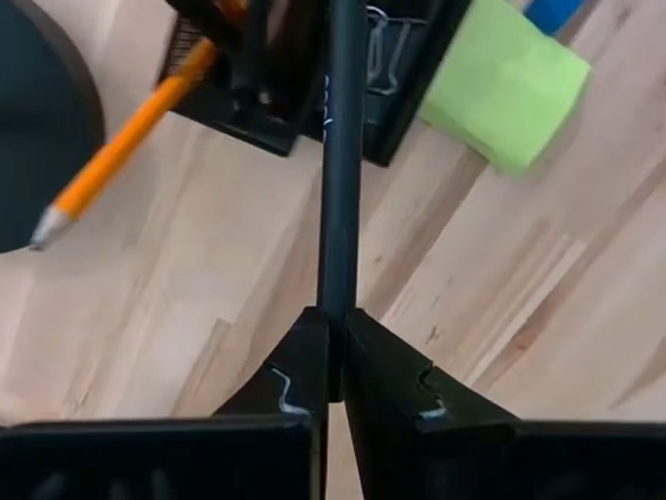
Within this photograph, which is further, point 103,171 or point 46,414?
point 46,414

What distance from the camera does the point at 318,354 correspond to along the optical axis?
78mm

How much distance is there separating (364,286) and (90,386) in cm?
21.8

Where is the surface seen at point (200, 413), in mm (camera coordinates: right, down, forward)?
(-102, 125, 336)

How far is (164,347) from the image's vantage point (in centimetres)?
31.2

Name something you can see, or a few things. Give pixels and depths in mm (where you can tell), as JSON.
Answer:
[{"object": "orange pencil", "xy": [122, 145], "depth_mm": 133}, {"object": "wire binder clip", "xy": [380, 49]}, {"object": "slim dark pen", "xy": [339, 154], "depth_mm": 102}]

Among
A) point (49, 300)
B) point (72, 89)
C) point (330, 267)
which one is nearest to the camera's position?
point (330, 267)

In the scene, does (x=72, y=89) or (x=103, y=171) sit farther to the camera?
(x=72, y=89)

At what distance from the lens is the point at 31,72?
0.215m

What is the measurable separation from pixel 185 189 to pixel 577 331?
278 millimetres

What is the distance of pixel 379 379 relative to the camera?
71mm

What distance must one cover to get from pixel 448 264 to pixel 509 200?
0.053 metres

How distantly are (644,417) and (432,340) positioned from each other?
7.05 inches

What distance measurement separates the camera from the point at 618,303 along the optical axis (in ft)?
1.016

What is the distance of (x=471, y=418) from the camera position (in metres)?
0.059

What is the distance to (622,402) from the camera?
13.48 inches

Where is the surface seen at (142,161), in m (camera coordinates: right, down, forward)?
(-0.114, -0.052, 0.261)

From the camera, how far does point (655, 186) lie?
27.9 cm
